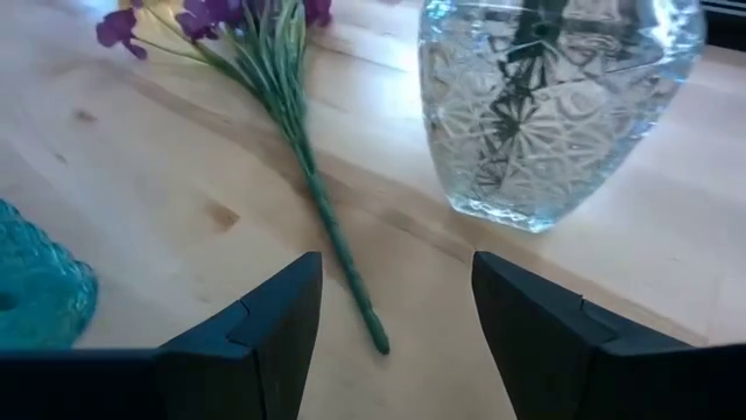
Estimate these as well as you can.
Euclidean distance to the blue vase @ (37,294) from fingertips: 0.14 metres
